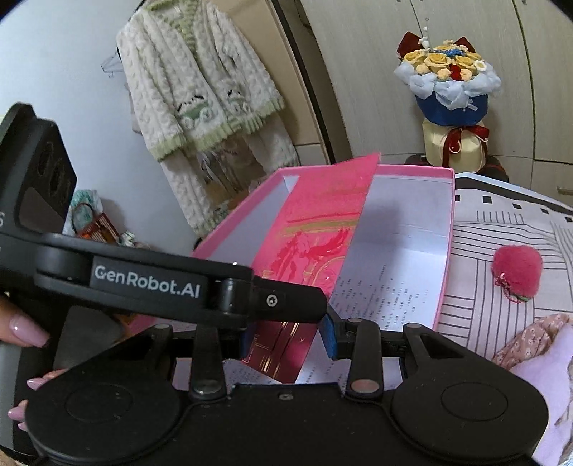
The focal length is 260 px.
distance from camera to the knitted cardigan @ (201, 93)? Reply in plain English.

Approximately 76.7 centimeters.

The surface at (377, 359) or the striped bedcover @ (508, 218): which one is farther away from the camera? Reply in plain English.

That would be the striped bedcover @ (508, 218).

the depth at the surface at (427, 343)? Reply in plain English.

Depth: 7.8 centimeters.

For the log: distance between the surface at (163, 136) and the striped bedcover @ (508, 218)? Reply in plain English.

About 88.7 centimeters, straight-line.

